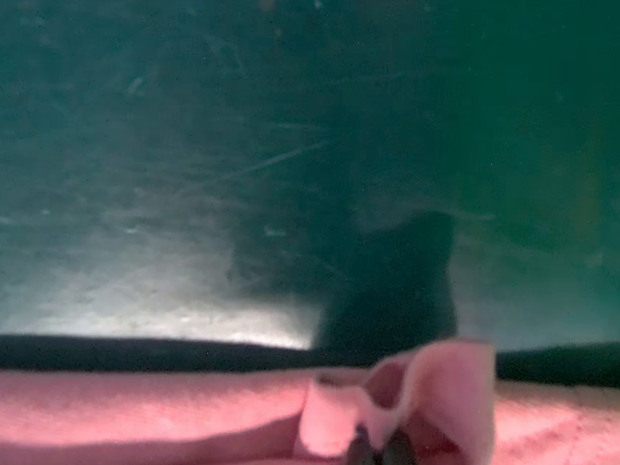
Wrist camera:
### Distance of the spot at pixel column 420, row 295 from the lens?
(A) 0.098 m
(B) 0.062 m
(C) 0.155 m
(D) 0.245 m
A

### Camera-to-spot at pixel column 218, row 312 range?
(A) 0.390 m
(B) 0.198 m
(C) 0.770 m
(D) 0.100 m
D

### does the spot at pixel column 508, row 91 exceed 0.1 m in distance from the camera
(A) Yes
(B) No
B

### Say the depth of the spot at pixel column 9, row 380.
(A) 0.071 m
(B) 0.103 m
B

